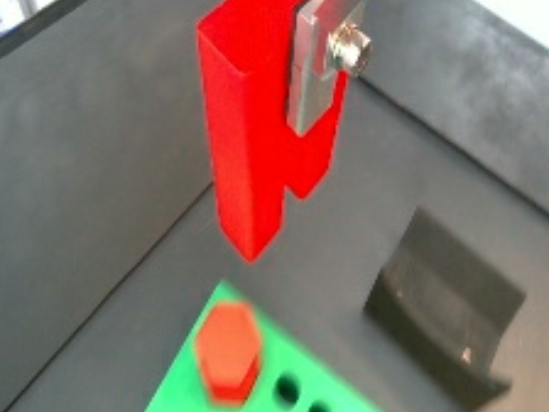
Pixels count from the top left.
Question: The dark fixture at [449, 307] vs the green board at [180, 400], which is nearer the lens?
Answer: The green board.

Question: Measure the dark fixture at [449, 307] to the green board at [180, 400], straight line. Answer in mm.
Answer: 285 mm.

Question: Measured side to side, is the short red hexagonal peg at [231, 349] larger than 70 mm?
Answer: No.

